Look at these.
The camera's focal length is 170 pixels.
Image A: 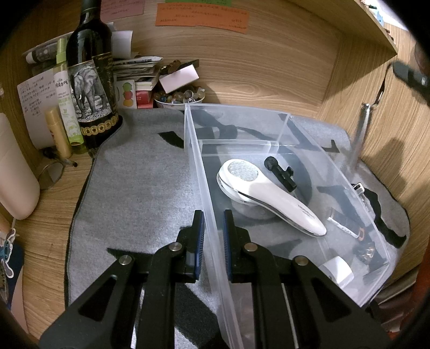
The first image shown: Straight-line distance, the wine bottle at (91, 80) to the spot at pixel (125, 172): 13.5 centimetres.
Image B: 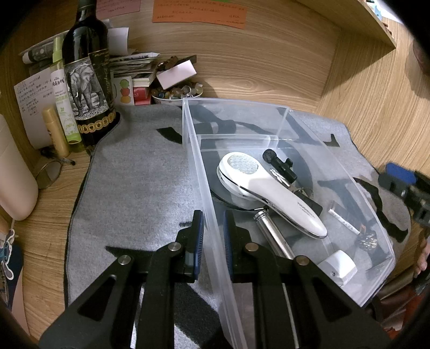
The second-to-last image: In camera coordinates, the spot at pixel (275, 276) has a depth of 5.6 centimetres.
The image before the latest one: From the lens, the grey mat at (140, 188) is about 18.7 centimetres away.
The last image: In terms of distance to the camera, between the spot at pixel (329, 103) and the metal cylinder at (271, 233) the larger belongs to the spot at pixel (329, 103).
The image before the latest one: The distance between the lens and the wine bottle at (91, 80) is 13.9 centimetres.
